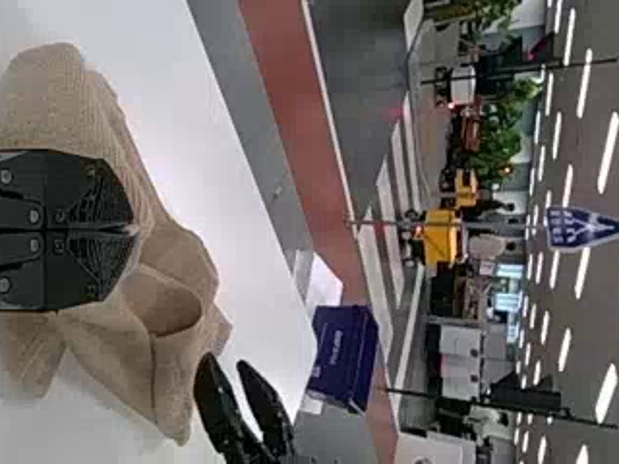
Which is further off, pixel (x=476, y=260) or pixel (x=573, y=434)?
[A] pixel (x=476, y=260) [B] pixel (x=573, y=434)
A
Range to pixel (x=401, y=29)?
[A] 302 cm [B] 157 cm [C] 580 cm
C
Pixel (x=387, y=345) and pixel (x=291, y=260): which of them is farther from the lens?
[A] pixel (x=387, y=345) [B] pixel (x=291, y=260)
A
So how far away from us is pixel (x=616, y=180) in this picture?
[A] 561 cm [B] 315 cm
A
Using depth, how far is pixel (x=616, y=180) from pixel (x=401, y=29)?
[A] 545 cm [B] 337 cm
B
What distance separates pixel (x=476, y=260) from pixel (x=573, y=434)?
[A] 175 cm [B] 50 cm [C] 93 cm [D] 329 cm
D
